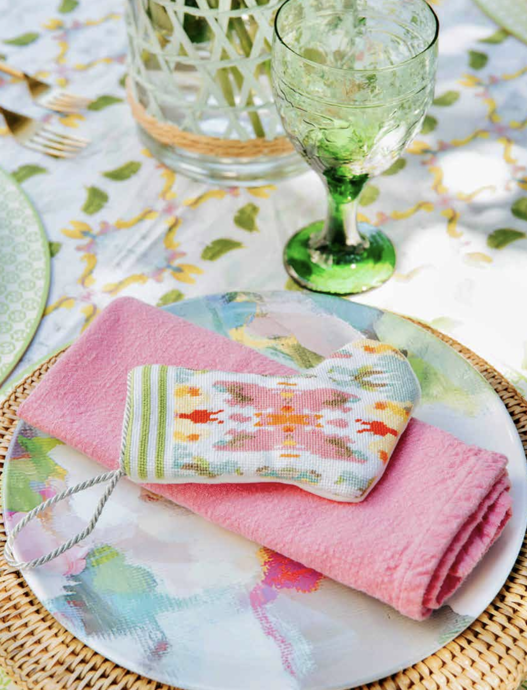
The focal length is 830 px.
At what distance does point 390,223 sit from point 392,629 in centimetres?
43

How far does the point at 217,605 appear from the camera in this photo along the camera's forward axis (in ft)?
1.53

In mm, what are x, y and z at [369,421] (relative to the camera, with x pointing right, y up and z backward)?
(63, -45, -492)

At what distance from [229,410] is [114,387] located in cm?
9

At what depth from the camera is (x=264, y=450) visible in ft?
1.57

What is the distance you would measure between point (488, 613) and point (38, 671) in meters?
0.24

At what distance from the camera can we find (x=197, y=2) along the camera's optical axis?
2.29 feet

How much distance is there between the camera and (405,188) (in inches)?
31.9

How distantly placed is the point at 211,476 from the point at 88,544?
0.09 m

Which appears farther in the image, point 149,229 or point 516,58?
point 516,58

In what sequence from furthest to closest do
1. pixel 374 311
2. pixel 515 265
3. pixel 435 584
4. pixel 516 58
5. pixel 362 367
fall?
pixel 516 58, pixel 515 265, pixel 374 311, pixel 362 367, pixel 435 584

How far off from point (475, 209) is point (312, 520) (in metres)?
0.43

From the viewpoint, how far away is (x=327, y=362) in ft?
1.74

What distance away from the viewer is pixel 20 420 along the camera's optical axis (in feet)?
1.81

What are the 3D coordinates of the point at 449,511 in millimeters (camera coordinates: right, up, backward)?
(100, -89, -446)

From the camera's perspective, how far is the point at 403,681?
43 cm

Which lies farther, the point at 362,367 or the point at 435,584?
the point at 362,367

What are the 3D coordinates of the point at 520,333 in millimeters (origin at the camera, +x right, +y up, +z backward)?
(211, 9, -683)

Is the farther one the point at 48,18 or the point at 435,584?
the point at 48,18

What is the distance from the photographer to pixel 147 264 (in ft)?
2.48

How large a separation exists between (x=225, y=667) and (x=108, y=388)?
19cm

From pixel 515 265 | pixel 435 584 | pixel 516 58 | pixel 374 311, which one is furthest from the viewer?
pixel 516 58

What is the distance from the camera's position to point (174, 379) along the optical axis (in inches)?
20.4
